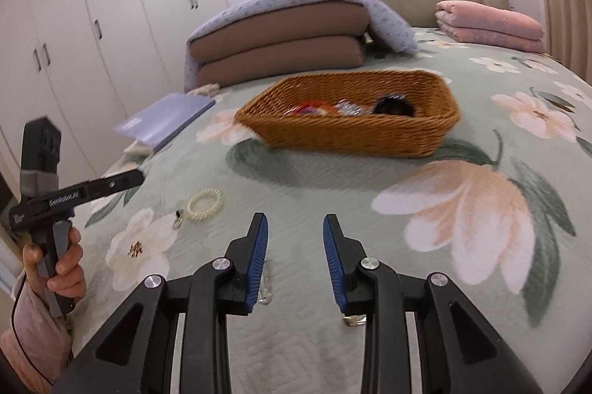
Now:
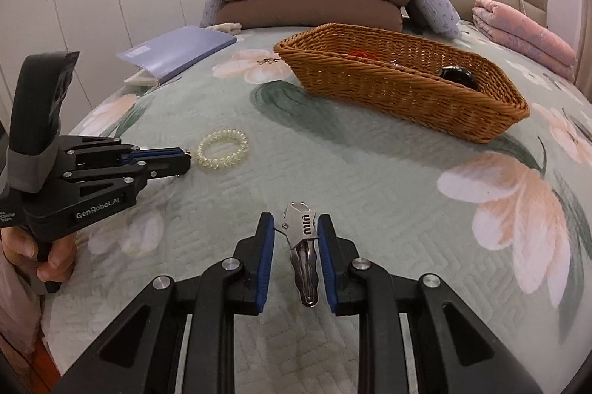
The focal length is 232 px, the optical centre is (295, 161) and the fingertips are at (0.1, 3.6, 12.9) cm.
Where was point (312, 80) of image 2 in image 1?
[269, 137]
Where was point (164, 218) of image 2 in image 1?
[169, 259]
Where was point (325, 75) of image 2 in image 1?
[277, 132]
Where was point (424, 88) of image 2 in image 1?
[351, 127]
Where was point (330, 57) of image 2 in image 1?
[275, 118]
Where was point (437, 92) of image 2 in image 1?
[363, 127]
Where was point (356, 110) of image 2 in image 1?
[308, 154]
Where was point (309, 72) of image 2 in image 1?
[264, 132]
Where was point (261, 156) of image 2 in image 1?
[233, 205]
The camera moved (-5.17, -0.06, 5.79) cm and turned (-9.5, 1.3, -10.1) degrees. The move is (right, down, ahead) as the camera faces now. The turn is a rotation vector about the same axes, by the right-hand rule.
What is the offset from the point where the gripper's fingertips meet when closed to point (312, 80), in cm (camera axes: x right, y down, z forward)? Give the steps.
In image 1: (269, 137)
Lens distortion: small
Without the rotation = (269, 137) rotated by (9.5, -1.3, 10.1) degrees = (271, 92)
Shift in x = 271 - 312 = -41 px
Pixels from centre = 271 - 295 = -24 px
Depth = (focal length × move right - pixels from centre × move ahead) / shift = (232 × (-5.17) - (-24) × 5.79) / (-41) = (-1199.44 - (-138.96)) / (-41) = -1060.48 / (-41) = 25.9 cm
Right of the camera ≈ 1.9 cm
Down from the camera ≈ -9.5 cm
Offset = (right, down, depth) - fingertips = (1.9, -9.5, 25.9) - (0.1, 3.6, 12.9) = (1.8, -13.1, 13.0) cm
Between the fingers? no
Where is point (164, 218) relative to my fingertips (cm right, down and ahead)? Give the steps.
In image 1: (169, 259)
Lens distortion: too large to triangulate
Depth by eye ≈ 16.3 cm
Right of the camera ≈ -10.7 cm
Down from the camera ≈ 4.7 cm
Offset = (right, down, depth) - fingertips = (-10.7, 4.7, 16.3) - (0.1, 3.6, 12.9) = (-10.8, 1.1, 3.4) cm
Between the fingers? no
